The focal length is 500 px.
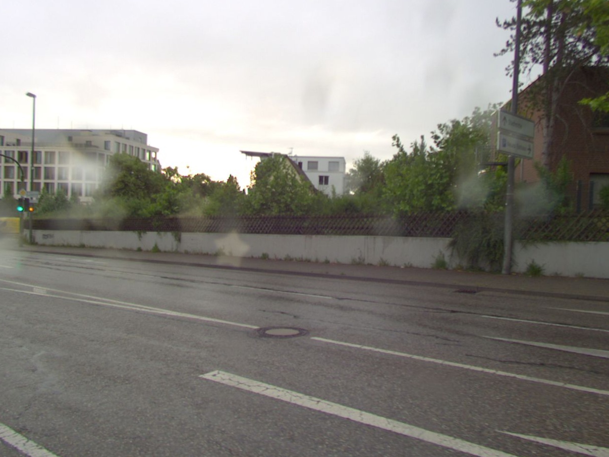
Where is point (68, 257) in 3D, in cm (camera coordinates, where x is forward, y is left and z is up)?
(2449, 1169, -139)

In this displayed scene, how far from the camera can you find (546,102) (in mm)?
21930

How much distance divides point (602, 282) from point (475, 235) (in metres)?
3.15

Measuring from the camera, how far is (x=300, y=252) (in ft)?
59.7

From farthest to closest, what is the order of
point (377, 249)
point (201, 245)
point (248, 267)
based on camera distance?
point (201, 245)
point (248, 267)
point (377, 249)

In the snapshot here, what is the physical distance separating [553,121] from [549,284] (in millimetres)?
13432

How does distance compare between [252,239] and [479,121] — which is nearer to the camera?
[252,239]

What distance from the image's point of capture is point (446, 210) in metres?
14.9

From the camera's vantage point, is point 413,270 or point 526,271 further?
point 413,270

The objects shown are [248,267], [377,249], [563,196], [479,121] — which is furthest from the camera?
[479,121]

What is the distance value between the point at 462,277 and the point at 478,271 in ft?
1.87

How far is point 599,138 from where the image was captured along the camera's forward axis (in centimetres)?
2557

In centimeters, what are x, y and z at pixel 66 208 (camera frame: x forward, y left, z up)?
(4372, 2118, 171)

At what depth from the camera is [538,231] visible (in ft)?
43.7

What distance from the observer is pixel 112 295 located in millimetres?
10444

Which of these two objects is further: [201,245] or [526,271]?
[201,245]

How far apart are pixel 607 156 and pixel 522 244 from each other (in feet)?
51.8

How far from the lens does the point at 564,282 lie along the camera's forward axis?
12629 millimetres

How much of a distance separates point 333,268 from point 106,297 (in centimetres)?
798

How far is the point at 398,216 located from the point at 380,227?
996mm

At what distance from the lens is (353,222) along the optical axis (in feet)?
55.2

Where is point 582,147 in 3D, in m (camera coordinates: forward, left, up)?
(25.69, -13.81, 3.96)

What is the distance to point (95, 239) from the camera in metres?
27.9
